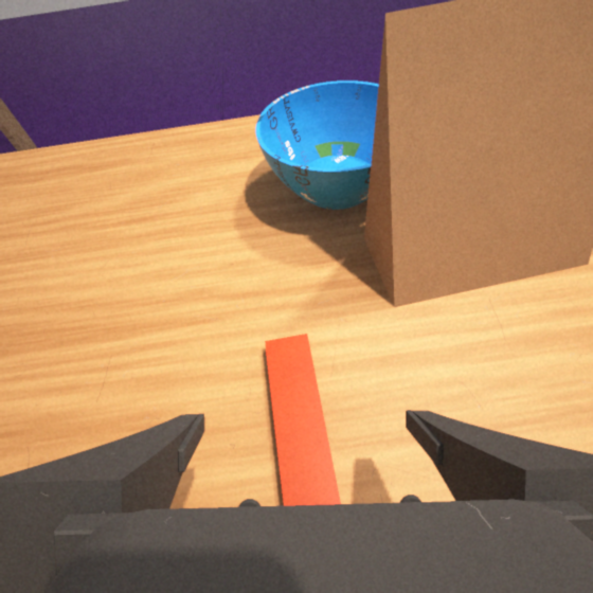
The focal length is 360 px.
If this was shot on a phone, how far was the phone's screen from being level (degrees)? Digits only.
36

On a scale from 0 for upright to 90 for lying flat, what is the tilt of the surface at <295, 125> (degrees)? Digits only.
25

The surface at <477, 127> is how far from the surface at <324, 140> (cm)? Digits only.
18

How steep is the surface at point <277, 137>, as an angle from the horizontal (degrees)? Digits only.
66

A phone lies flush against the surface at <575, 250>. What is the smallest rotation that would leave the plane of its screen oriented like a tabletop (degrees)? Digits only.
65

